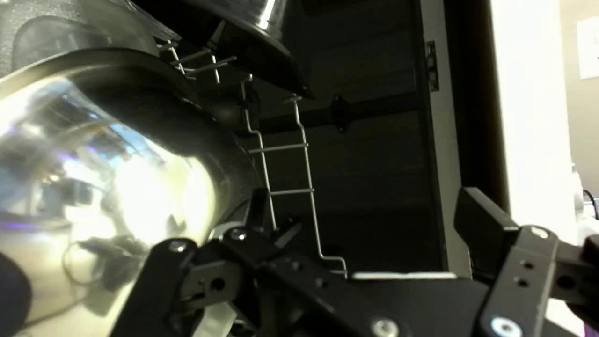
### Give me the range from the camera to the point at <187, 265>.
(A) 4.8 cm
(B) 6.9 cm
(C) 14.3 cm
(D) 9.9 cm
D

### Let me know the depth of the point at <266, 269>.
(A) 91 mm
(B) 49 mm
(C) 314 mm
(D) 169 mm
A

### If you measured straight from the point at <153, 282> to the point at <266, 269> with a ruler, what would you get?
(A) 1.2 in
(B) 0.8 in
A

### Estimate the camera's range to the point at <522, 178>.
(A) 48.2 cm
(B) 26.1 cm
B

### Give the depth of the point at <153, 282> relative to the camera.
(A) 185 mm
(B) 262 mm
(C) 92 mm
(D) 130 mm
C

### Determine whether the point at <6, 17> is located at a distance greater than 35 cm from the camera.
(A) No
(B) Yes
A

